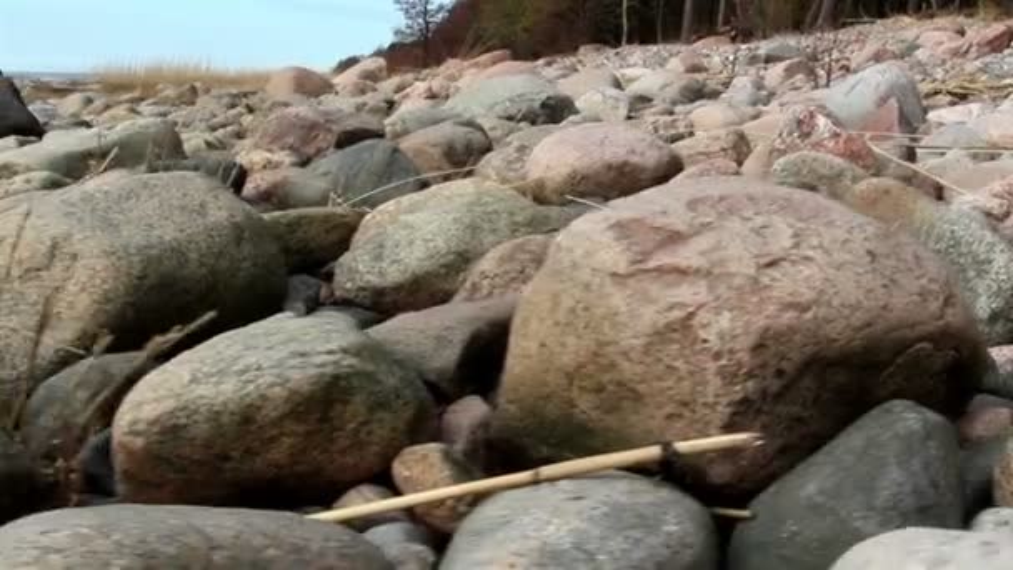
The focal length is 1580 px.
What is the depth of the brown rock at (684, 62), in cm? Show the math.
Opposite edges: (665, 65), (707, 65)
Actual size ≈ 33.7 cm
Apparent size = 707 − 665 = 42 px
Distance from the camera = focal length × actual size / apparent size = 1580 × 33.7 / 42 = 1267.8 cm
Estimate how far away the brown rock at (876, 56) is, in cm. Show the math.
Opposite edges: (850, 65), (895, 52)
Actual size ≈ 33.0 cm
Apparent size = √((895 − 850)² + (65 − 52)²) = 47 px
Distance from the camera = focal length × actual size / apparent size = 1580 × 33.0 / 47 = 1109.4 cm
